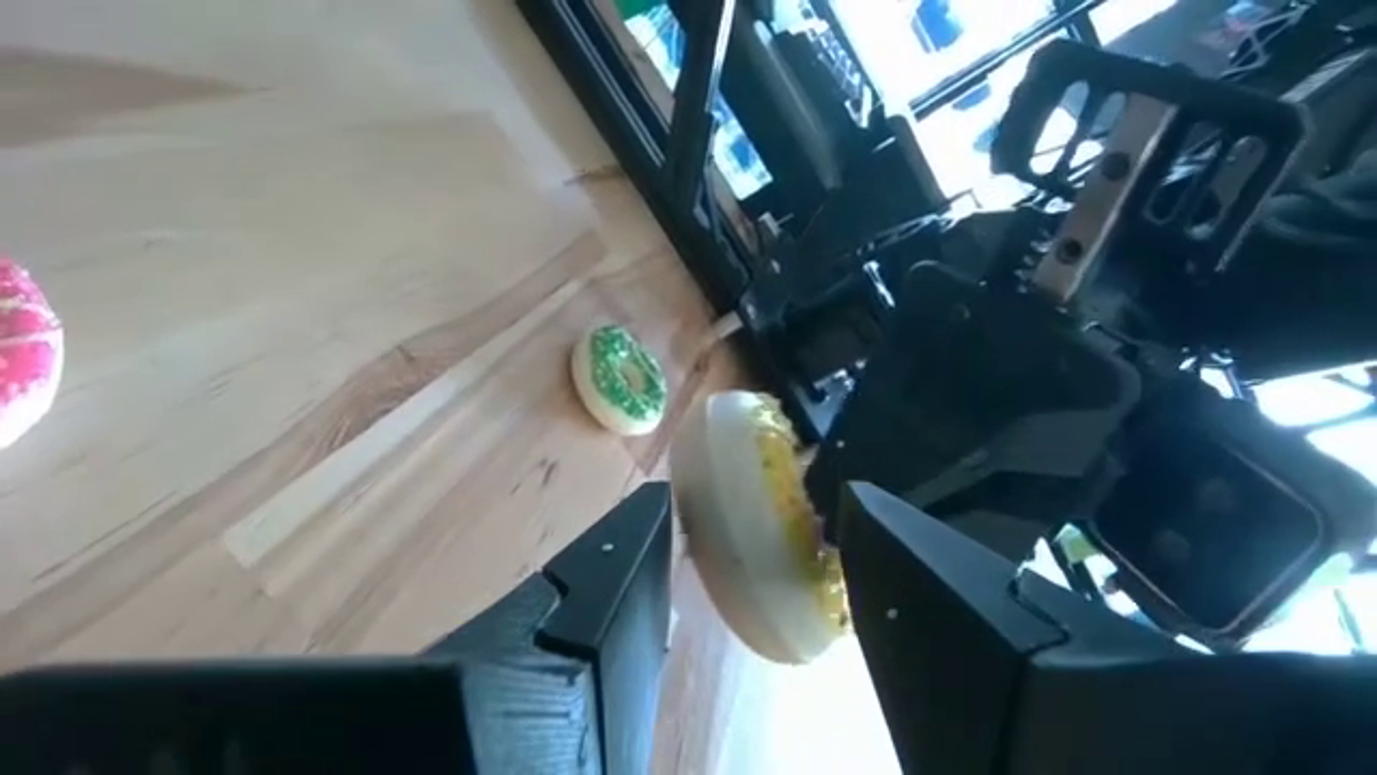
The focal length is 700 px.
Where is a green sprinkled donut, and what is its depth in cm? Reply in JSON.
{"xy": [618, 375], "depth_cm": 29.2}
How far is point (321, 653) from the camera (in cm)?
16.5
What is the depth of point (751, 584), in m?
0.11
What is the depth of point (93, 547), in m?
0.13
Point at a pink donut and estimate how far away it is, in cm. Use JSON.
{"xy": [31, 326], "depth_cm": 12.5}
